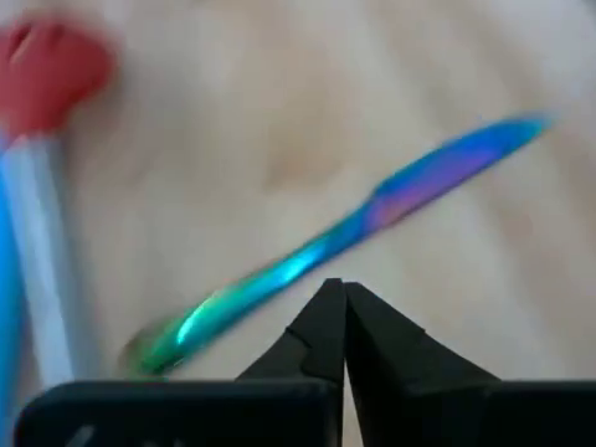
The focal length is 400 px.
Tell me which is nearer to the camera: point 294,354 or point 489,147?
point 294,354

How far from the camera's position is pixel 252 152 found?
20.2cm

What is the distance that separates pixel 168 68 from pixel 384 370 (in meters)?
0.208

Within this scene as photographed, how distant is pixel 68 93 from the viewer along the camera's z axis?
170mm

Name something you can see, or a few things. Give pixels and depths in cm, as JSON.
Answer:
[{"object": "iridescent blue-green metal knife", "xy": [339, 230], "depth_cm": 18.6}]

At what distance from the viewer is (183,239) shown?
185mm

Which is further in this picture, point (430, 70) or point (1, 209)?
point (430, 70)

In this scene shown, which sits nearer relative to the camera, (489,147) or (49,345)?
(49,345)

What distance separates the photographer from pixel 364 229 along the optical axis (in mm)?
186

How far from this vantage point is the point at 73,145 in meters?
0.205

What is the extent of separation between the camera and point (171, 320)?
172 mm

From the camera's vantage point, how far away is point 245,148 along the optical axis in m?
0.203

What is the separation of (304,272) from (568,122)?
16.0 centimetres

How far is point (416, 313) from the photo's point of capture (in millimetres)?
172

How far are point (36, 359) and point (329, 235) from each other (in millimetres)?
130

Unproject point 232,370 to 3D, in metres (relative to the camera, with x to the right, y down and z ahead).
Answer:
(-0.027, 0.060, 0.165)

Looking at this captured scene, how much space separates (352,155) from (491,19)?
0.412 ft

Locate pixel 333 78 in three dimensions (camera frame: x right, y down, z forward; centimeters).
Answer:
(1.9, -7.8, 21.8)
